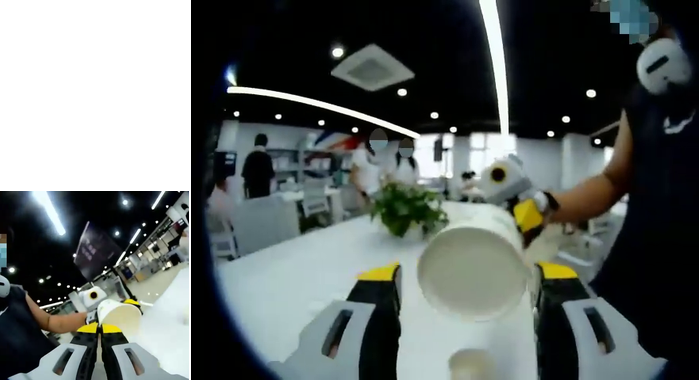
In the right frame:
Question: What is the distance between the camera and pixel [349, 164] (metres)? Number only.
Answer: 4.92

Question: Depth order question: does the leafy green plant at pixel [405, 209] come after pixel [464, 178] going away from the camera?
Answer: No.

Question: I want to know how far pixel [504, 127] is from the camera. [metres] Number only.
Answer: 4.53

Question: Estimate depth: pixel [375, 234]. [metres] Number only.
Answer: 0.89

Question: Tell me the distance between the leafy green plant at pixel [405, 209] and pixel [349, 164]. [metres] Number only.
Answer: 5.73

Question: What is the Euclidean distance between pixel [464, 178] and pixel [375, 234] (metres)? Number only.
Answer: 3.12

Question: What distance separates pixel [564, 134] from the camera (metres)? Number only.
Answer: 4.78

